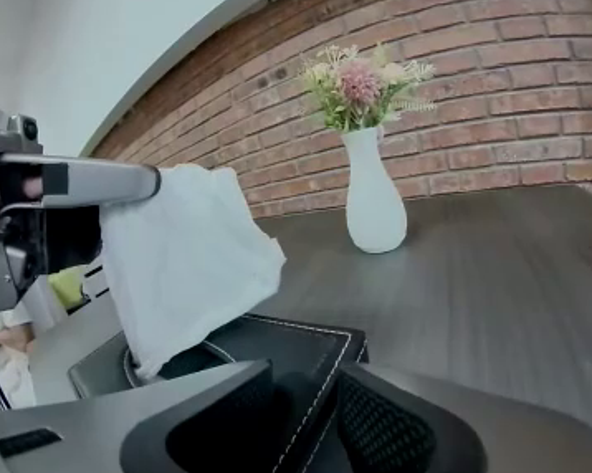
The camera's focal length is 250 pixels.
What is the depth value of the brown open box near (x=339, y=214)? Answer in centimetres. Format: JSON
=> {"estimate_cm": null}
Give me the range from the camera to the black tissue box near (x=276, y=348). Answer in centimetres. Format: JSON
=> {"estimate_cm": 13.8}
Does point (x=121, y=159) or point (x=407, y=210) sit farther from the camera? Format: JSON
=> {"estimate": "point (x=121, y=159)"}
